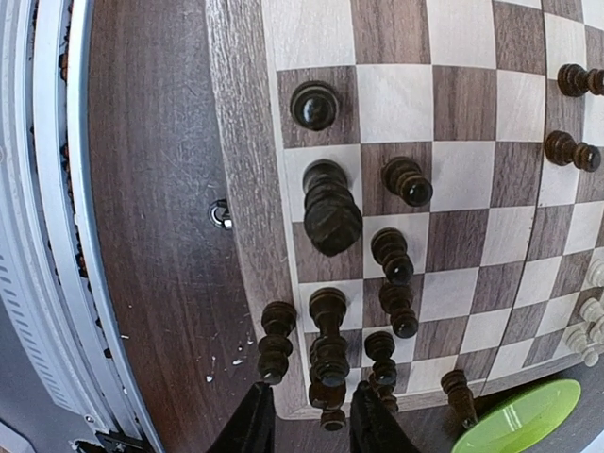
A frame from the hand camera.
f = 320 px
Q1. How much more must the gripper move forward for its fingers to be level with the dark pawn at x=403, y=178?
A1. 0.039 meters ahead.

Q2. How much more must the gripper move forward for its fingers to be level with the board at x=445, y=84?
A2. 0.060 meters ahead.

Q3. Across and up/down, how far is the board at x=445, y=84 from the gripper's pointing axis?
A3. Shift 0.052 meters right and 0.093 meters up.

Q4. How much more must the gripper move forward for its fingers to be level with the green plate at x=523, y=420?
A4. 0.075 meters ahead.

